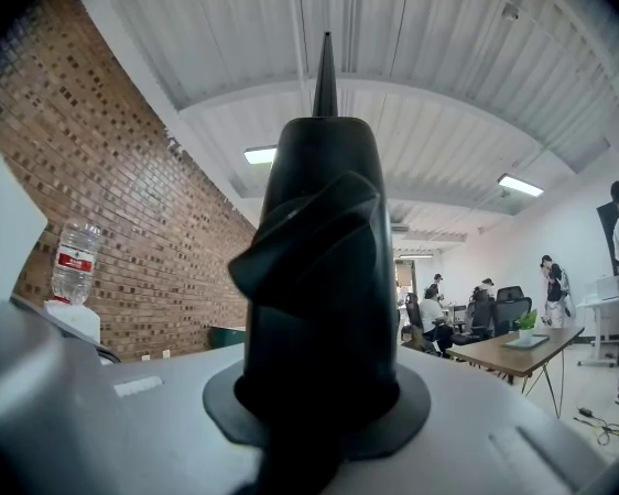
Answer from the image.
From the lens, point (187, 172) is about 4.2 feet away.
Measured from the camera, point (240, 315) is 7.1 feet away.
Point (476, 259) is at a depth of 8.7 feet.
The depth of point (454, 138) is 3.8 feet.
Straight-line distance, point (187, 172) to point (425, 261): 15.3 feet.
